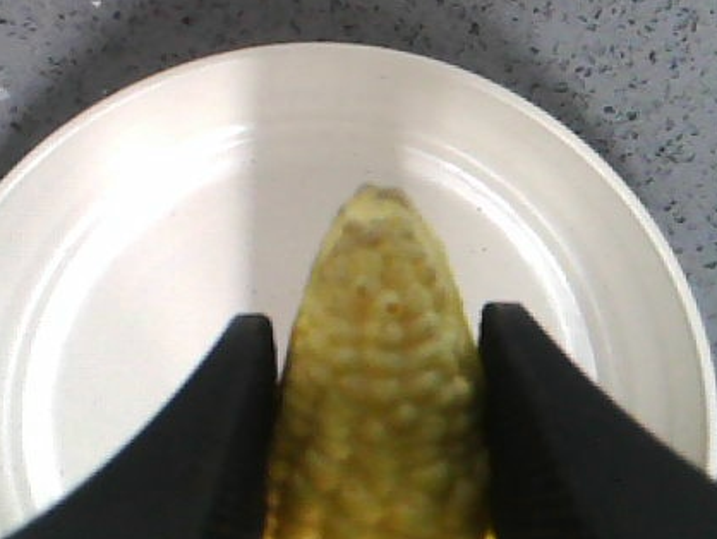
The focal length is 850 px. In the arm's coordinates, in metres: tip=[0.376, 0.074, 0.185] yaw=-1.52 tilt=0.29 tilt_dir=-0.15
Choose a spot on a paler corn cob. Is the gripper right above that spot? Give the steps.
Paler corn cob: pixel (379, 414)
Spot straight below the gripper: (378, 357)
Gap right in the image ≈ -0.001 m
Gap up in the image ≈ 0.001 m
Image right, in the arm's axes = (cos(yaw), sin(yaw)) = (cos(-1.52), sin(-1.52)) = (0.051, -0.999)
Image up, in the arm's axes = (-sin(yaw), cos(yaw)) = (0.999, 0.051)
Move = gap right * image right + gap up * image up = -0.001 * (0.051, -0.999) + 0.001 * (0.999, 0.051) = (0.001, 0.001) m
Goal = tip + move = (0.376, 0.074) + (0.001, 0.001) = (0.377, 0.075) m
Distance to move = sqrt(0.001^2 + 0.001^2) = 0.001 m
Lined up (within 0.02 m)? 0.001 < 0.02, so yes
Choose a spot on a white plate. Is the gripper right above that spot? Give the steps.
White plate: pixel (86, 275)
Spot straight below the gripper: (378, 357)
Gap right in the image ≈ -0.065 m
Gap up in the image ≈ -0.014 m, ignoring height (the point only appears above the landing spot because of the viewpoint)
Image right, in the arm's axes = (cos(yaw), sin(yaw)) = (cos(-1.52), sin(-1.52)) = (0.051, -0.999)
Image up, in the arm's axes = (-sin(yaw), cos(yaw)) = (0.999, 0.051)
Move = gap right * image right + gap up * image up = -0.065 * (0.051, -0.999) + (-0.014) * (0.999, 0.051) = (-0.017, 0.064) m
Goal = tip + move = (0.376, 0.074) + (-0.017, 0.064) = (0.359, 0.138) m
Distance to move = sqrt((-0.017)^2 + 0.064^2) = 0.066 m
Lined up (within 0.02 m)? 0.066 >= 0.02, so no
